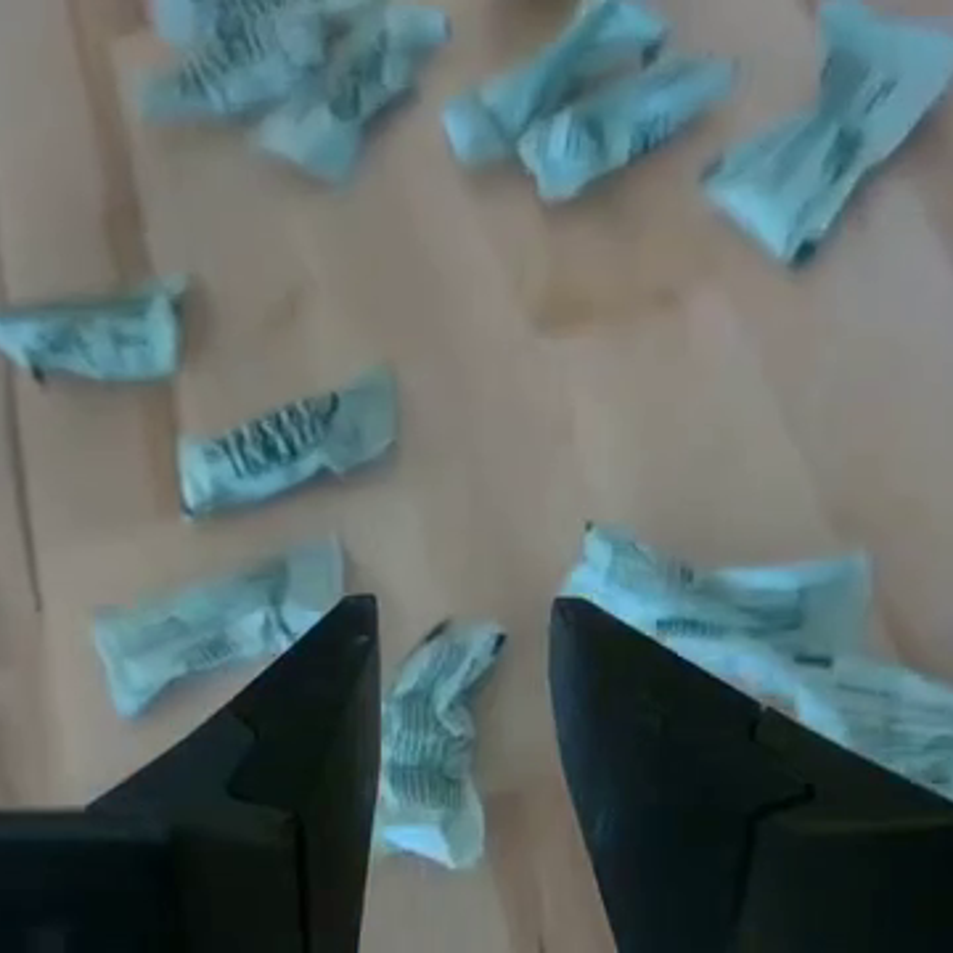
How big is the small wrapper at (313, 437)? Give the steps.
Physical size ≈ 5.2 cm
Endpoints: (181, 485), (395, 408)
Apparent size = √((395 - 181)² + (485 - 408)²) = 227 px
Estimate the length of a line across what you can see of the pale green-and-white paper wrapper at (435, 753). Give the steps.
Physical size ≈ 4.5 cm
Endpoints: (425, 856), (448, 622)
Apparent size = √((448 - 425)² + (856 - 622)²) = 235 px
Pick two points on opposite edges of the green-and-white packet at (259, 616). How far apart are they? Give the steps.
Physical size ≈ 5.5 cm
Endpoints: (107, 666), (343, 589)
Apparent size = √((343 - 107)² + (666 - 589)²) = 248 px
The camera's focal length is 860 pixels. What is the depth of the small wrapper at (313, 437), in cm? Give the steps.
Depth = focal length · physical size / apparent size = 860 · 5.2 / 227 = 19.7 cm
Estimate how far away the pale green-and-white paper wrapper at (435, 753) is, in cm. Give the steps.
Depth = focal length · physical size / apparent size = 860 · 4.5 / 235 = 16.5 cm
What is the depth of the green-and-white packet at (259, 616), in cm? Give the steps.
Depth = focal length · physical size / apparent size = 860 · 5.5 / 248 = 19.1 cm
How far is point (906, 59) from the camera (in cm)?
19.0
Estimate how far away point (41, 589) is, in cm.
20.6
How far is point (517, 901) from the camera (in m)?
0.163
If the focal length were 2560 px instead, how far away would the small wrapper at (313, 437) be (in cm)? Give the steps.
Depth = focal length · physical size / apparent size = 2560 · 5.2 / 227 = 58.6 cm
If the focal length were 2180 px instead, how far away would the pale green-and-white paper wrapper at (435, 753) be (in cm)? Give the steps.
Depth = focal length · physical size / apparent size = 2180 · 4.5 / 235 = 41.7 cm
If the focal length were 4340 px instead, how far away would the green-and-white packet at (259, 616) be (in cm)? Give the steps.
Depth = focal length · physical size / apparent size = 4340 · 5.5 / 248 = 96.2 cm
